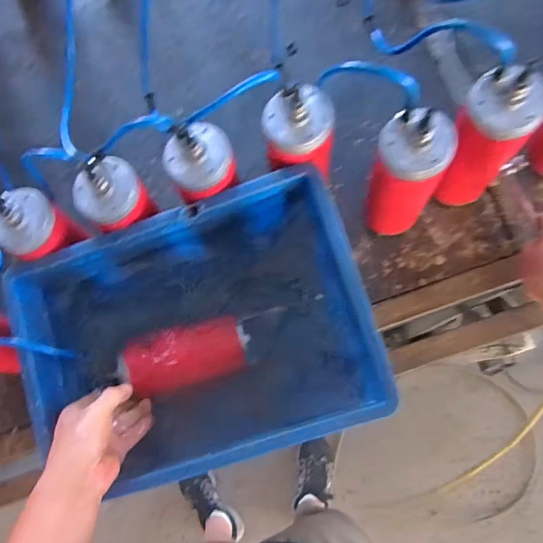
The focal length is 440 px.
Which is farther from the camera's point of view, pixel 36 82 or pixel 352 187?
pixel 36 82

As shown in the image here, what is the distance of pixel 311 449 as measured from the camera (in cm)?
125.2

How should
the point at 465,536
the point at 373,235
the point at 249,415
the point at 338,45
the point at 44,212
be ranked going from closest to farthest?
the point at 44,212, the point at 249,415, the point at 373,235, the point at 338,45, the point at 465,536

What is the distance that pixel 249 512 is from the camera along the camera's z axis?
1199 millimetres

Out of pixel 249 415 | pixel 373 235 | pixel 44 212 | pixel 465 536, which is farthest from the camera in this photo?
pixel 465 536

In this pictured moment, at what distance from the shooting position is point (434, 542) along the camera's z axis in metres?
1.192

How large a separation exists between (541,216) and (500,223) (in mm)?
52

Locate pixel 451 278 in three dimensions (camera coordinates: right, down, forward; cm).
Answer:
(24.3, 1.7, 62.2)

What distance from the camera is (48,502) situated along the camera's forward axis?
0.365 metres

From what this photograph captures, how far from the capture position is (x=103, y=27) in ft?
2.530

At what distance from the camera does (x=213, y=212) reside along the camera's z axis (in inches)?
21.15

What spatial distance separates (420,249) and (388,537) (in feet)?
3.169

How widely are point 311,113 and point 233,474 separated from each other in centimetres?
108.9

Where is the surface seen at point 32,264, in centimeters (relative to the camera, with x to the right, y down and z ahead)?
(-28.9, -0.6, 52.1)

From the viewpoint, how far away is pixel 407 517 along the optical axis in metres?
1.191

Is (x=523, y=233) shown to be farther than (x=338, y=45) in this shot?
No

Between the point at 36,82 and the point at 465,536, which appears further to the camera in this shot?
the point at 465,536

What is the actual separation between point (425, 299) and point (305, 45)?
41.2cm

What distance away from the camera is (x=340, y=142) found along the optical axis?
2.191ft

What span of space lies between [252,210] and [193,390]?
0.796 feet

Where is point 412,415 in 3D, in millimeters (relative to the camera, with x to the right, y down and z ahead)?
(405, 418, 1226)

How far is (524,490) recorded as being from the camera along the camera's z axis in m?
1.191

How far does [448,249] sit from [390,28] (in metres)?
0.348
